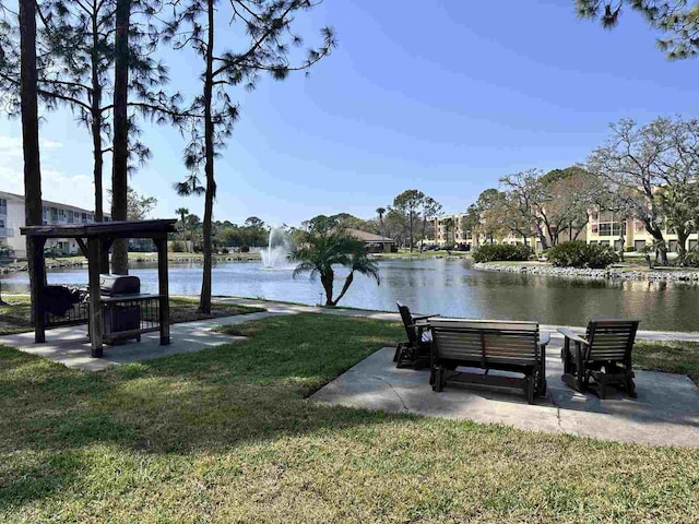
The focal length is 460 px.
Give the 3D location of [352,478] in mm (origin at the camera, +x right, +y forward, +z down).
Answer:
(16, 2756, 1301)

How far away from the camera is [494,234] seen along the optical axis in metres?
61.2

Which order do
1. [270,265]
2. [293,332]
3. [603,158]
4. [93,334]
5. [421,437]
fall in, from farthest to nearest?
[270,265], [603,158], [293,332], [93,334], [421,437]

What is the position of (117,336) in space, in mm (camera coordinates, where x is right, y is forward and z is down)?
(-3215, 6363, 1036)

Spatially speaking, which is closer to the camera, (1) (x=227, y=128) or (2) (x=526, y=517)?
(2) (x=526, y=517)

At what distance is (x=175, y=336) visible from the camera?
745 centimetres

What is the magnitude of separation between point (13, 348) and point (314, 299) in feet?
37.1

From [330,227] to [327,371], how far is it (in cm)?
1241

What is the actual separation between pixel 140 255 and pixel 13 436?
68.4m

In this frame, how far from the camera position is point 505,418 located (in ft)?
12.4

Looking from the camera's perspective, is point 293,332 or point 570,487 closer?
point 570,487

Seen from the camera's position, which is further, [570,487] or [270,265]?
[270,265]

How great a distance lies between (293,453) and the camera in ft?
10.1

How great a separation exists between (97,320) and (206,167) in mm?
5120

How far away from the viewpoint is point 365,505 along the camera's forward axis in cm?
248

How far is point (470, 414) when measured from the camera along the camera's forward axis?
12.7 feet

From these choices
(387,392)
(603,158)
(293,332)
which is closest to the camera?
(387,392)

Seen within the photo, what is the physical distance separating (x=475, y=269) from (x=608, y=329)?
37.5m

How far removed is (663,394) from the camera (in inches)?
171

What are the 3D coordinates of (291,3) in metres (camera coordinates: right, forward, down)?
(-1.24, 9.75, -5.48)

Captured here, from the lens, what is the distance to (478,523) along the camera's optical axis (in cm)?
232

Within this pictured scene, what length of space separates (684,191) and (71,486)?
36929 mm

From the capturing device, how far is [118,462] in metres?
2.98
